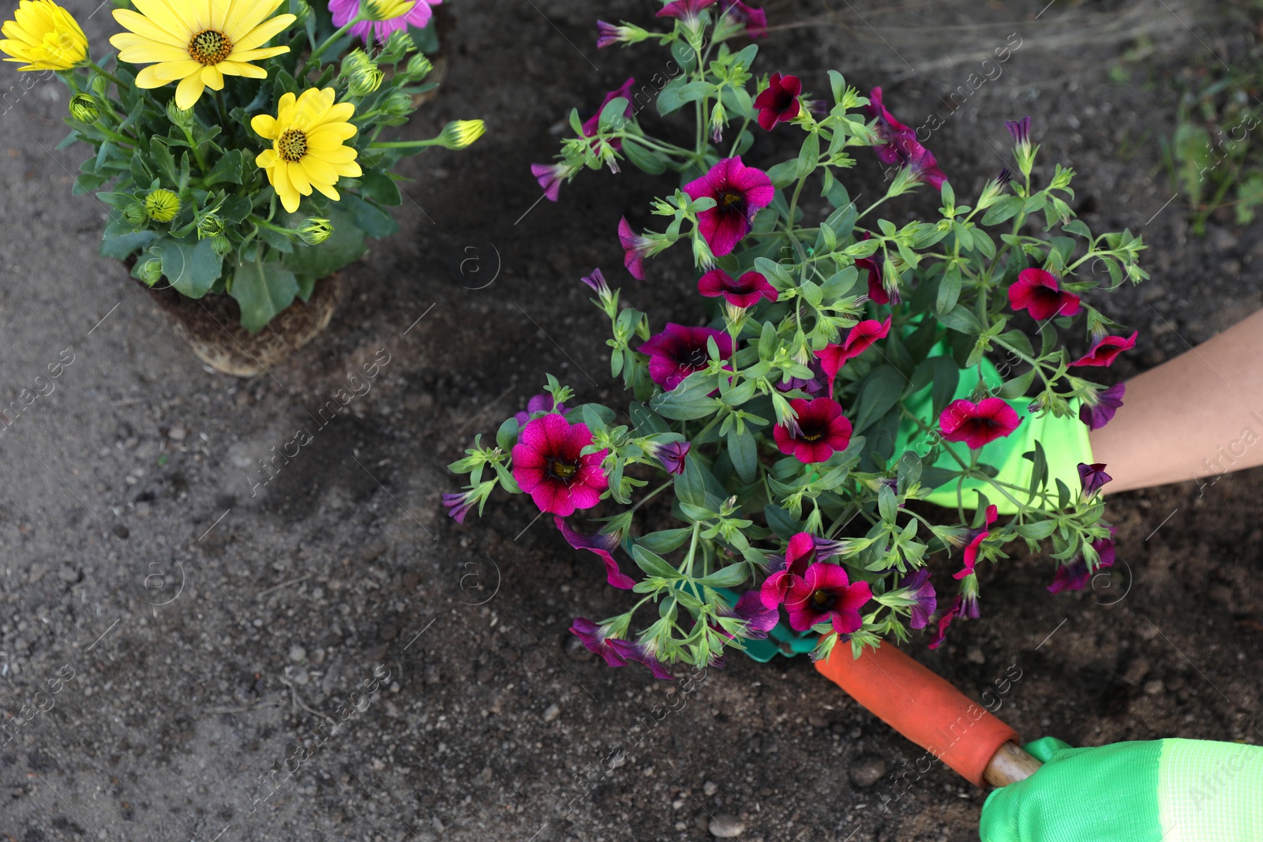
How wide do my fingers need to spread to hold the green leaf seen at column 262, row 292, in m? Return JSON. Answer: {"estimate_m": 0.037}
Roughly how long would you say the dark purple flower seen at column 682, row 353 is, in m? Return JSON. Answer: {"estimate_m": 0.042}
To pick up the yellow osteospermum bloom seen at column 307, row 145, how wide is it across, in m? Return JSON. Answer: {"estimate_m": 0.059}
